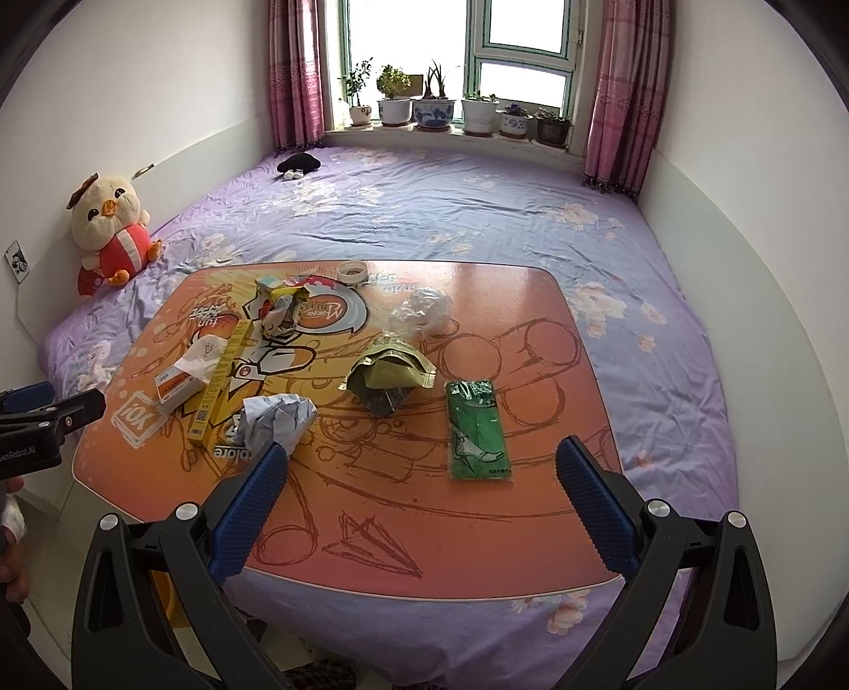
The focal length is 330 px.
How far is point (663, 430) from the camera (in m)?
0.50
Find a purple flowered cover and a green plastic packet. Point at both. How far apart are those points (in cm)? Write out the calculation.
Purple flowered cover: pixel (370, 204), depth ≈ 114.7 cm
Green plastic packet: pixel (476, 446), depth ≈ 23.3 cm
Difference across the image ≈ 67.2 cm
Depth difference = 114.7 - 23.3 = 91.4 cm
Total distance = √(difference across the image² + depth difference²) = √(67.2² + 91.4²) = 113.4 cm
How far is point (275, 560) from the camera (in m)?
0.18
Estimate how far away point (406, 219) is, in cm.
105.9
